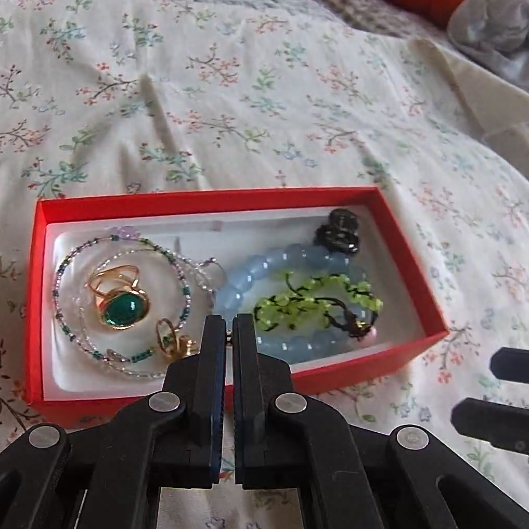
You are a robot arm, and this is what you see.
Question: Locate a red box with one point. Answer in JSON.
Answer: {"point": [46, 266]}

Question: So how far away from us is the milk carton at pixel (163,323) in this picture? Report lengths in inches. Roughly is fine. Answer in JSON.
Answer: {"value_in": null}

